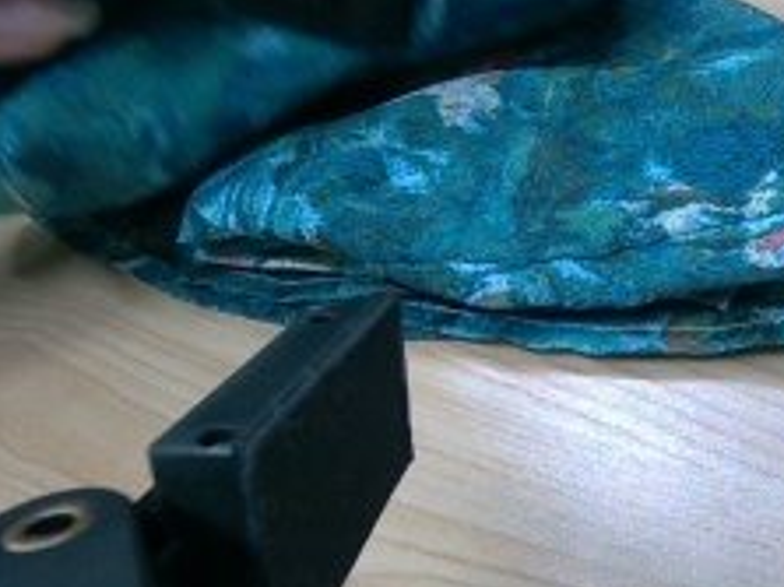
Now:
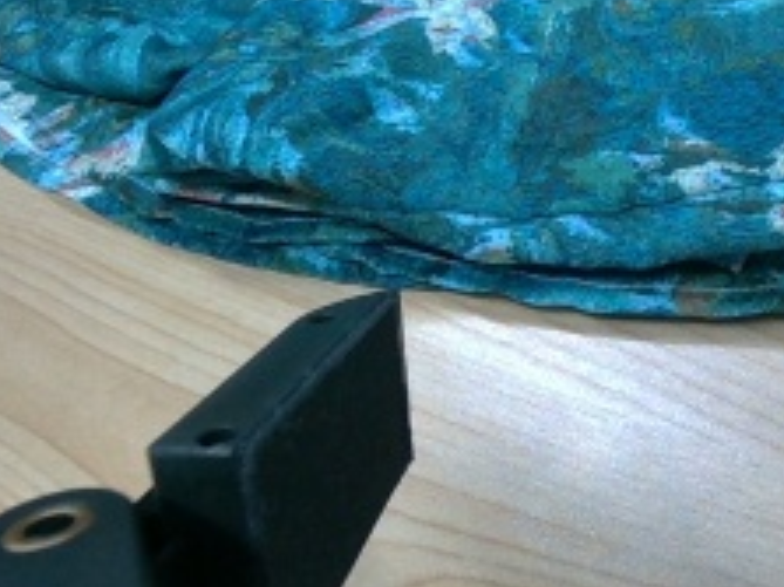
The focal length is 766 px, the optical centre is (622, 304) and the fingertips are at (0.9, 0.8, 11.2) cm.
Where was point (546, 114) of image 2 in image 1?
[543, 171]
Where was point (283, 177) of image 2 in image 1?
[303, 237]
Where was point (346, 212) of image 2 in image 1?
[363, 269]
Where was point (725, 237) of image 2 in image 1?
[706, 272]
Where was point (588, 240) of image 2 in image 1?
[580, 282]
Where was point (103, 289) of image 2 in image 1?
[148, 352]
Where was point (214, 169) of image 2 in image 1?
[245, 235]
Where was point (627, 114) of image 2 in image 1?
[617, 166]
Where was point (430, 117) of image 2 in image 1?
[439, 180]
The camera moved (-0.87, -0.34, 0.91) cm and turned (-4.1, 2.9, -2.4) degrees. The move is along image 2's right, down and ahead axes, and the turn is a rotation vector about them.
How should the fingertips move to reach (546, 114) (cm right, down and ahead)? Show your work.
Match in image 1: (543, 171)
Lens distortion: small
With the camera's turn undone = (543, 171) rotated by (4.1, -2.9, 2.4) degrees = (509, 109)
Parallax in x = 509 - 546 = -37 px
Pixels from centre = 509 - 622 = -113 px
Depth = (focal length × move right - pixels from centre × move ahead) / parallax = (766 × (-0.87) - (-113) × 0.91) / (-37) = (-666.42 - (-102.83)) / (-37) = -563.59 / (-37) = 15.2 cm
Right of the camera = (x - centre x) × depth / focal length = (546 - 622) × 15.2 / 766 = -1.5 cm
Down from the camera = (y - centre y) × depth / focal length = (114 - 304) × 15.2 / 766 = -3.8 cm
Offset = (right, down, depth) - fingertips = (-1.5, -3.8, 15.2) - (0.9, 0.8, 11.2) = (-2.4, -4.6, 4.0) cm
Between the fingers? no
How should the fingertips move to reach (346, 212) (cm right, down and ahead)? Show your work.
Match in image 1: (363, 269)
Lens distortion: small
With the camera's turn undone = (363, 269) rotated by (4.1, -2.9, 2.4) degrees = (320, 201)
Parallax in x = 320 - 346 = -26 px
Pixels from centre = 320 - 622 = -302 px
Depth = (focal length × move right - pixels from centre × move ahead) / parallax = (766 × (-0.87) - (-302) × 0.91) / (-26) = (-666.42 - (-274.82)) / (-26) = -391.6 / (-26) = 15.1 cm
Right of the camera = (x - centre x) × depth / focal length = (346 - 622) × 15.1 / 766 = -5.4 cm
Down from the camera = (y - centre y) × depth / focal length = (212 - 304) × 15.1 / 766 = -1.8 cm
Offset = (right, down, depth) - fingertips = (-5.4, -1.8, 15.1) - (0.9, 0.8, 11.2) = (-6.3, -2.6, 3.9) cm
Between the fingers? no
